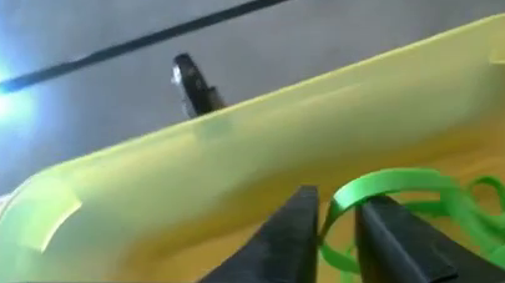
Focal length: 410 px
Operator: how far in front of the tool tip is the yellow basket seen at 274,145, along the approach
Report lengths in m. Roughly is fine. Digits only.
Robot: 0.04
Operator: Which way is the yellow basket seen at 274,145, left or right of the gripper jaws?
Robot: left
